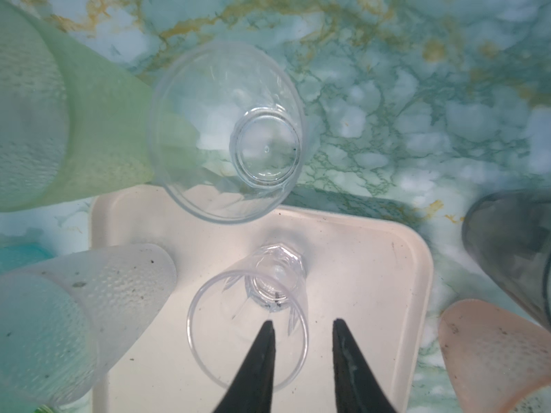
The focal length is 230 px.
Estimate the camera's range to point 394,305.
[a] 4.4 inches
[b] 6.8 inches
[b]
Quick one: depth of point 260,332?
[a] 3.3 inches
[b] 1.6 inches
[a]
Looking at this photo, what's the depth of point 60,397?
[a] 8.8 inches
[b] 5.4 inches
[b]
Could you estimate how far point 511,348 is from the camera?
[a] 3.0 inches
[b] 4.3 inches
[b]
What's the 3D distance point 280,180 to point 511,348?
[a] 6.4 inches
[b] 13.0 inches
[a]
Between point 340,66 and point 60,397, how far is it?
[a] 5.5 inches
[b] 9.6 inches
[b]
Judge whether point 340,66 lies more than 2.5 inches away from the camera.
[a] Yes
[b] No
[a]
